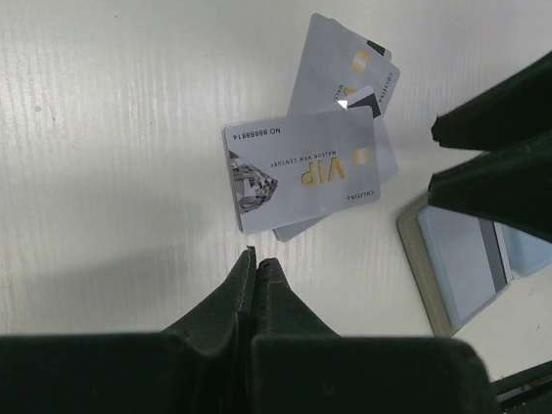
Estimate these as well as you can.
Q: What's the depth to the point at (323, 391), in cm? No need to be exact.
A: 3
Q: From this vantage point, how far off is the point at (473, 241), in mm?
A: 249
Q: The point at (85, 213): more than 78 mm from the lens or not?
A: yes
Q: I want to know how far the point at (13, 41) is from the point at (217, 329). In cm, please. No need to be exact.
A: 14
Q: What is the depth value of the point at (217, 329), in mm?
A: 79
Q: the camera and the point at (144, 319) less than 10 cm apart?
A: no
